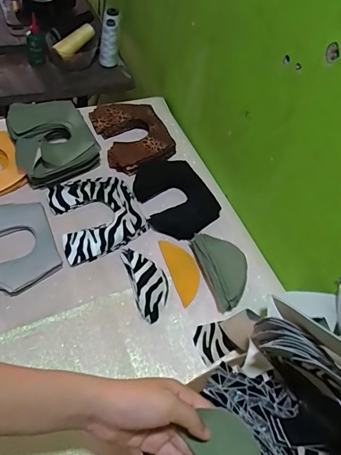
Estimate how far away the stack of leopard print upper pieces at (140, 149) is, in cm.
79.8
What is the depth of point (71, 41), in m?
0.913
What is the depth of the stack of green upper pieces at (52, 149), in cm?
73.3
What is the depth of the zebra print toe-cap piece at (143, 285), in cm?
59.7
